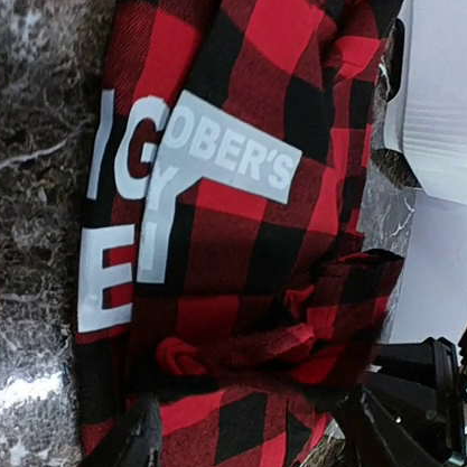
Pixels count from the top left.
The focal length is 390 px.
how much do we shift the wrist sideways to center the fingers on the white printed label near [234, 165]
0.8 centimeters to the left
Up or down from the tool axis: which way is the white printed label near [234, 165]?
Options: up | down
up
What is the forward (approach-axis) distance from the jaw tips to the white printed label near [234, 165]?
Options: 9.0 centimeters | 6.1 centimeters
9.0 centimeters
